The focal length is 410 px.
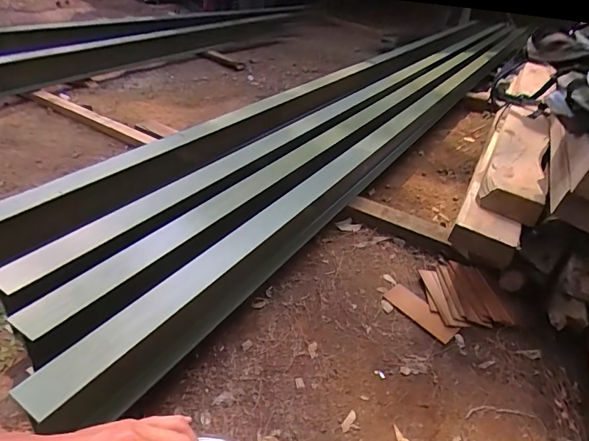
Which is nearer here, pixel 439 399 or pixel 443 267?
pixel 439 399

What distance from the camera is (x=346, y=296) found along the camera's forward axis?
117.6 cm

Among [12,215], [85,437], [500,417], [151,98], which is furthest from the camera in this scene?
[151,98]

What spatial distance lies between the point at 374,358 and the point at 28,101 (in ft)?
6.493

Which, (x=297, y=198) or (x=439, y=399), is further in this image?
(x=297, y=198)

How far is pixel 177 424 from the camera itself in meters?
0.390

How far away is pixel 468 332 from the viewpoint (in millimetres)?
1111

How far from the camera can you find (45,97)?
6.376 feet

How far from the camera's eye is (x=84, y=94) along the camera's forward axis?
7.199ft

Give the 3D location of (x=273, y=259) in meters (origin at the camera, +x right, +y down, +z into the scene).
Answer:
(-0.059, 0.112, 1.167)

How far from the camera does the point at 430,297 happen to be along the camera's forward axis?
1205 mm

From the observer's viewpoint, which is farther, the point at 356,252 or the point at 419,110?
the point at 419,110

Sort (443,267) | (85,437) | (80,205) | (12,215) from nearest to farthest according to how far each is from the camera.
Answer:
1. (85,437)
2. (12,215)
3. (80,205)
4. (443,267)

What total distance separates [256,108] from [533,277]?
128.5cm

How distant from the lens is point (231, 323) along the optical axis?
1020 mm

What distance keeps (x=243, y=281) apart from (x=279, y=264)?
158mm

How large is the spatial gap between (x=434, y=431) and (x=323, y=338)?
315 mm

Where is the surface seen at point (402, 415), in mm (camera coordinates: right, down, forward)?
(231, 421, 894)

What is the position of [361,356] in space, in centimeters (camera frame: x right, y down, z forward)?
(16.3, 33.1, 101.1)

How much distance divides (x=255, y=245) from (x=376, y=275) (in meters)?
0.477

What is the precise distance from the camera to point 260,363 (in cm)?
95.2

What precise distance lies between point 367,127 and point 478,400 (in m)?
1.217

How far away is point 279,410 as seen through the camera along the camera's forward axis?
0.869 meters
